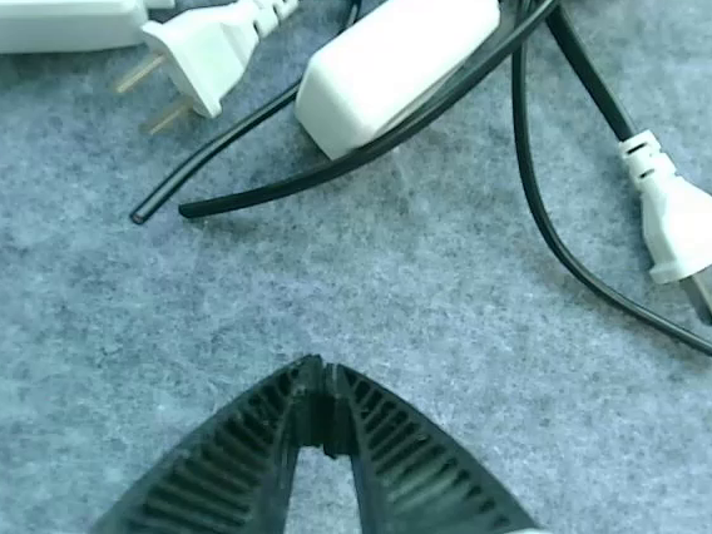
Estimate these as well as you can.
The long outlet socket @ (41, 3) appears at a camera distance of 14.4 centimeters.
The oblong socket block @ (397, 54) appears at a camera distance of 12.5 centimeters.
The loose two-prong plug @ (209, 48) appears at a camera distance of 14.5 centimeters.
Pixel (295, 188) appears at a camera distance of 13.9 centimeters.
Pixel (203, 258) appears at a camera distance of 14.8 centimeters.
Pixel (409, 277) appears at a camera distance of 15.1 centimeters.
